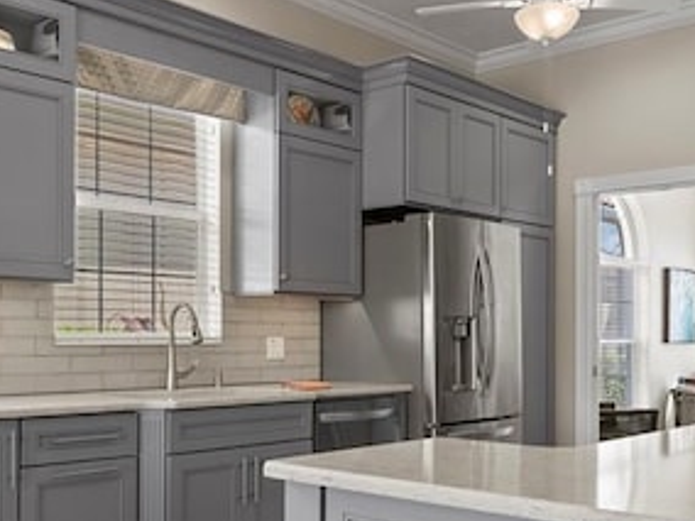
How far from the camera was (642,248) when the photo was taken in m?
7.78

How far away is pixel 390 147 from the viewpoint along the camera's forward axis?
4779 mm

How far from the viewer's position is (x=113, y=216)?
13.6 ft

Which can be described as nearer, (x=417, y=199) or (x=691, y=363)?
(x=417, y=199)

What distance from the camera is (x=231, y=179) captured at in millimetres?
4566

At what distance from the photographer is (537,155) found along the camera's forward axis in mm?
5617

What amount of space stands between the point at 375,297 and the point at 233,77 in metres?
1.33

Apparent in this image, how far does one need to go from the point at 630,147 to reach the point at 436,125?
1302mm

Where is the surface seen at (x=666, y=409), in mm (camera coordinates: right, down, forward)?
(2700, 1263, 7498)

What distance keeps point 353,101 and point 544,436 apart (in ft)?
7.60

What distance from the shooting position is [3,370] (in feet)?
11.9

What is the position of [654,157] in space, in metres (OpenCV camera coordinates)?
(1.79, -0.59, 5.29)

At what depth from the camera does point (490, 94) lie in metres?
5.26

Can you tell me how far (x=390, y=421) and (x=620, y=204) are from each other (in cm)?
409

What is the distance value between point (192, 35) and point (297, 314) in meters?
1.56

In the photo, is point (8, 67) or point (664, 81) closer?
point (8, 67)

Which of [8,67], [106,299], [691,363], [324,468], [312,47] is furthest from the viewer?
[691,363]

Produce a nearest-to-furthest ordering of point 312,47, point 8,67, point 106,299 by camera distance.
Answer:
point 8,67 → point 106,299 → point 312,47

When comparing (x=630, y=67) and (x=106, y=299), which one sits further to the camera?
(x=630, y=67)

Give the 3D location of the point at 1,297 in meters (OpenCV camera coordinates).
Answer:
(-1.38, 0.15, 3.65)

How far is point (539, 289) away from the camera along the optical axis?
218 inches

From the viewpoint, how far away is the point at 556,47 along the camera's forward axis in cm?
575

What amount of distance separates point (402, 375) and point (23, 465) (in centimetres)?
205
